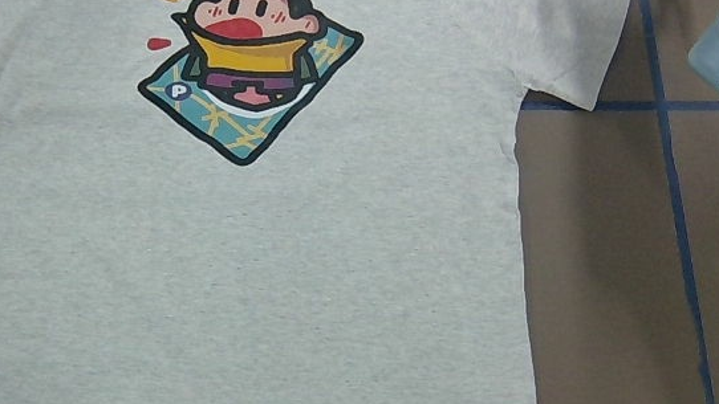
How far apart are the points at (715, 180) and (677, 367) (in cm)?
18.6
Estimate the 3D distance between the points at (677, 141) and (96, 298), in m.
0.568
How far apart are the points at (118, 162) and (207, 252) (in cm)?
12.3
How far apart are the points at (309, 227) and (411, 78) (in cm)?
18.2
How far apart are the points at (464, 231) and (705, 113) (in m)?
0.272
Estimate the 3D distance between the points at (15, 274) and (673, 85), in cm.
65.4
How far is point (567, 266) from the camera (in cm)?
84.7
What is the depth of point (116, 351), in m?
0.810
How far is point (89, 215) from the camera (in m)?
0.854
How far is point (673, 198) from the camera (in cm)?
86.7
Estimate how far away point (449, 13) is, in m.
0.933
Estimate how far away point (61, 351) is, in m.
0.804
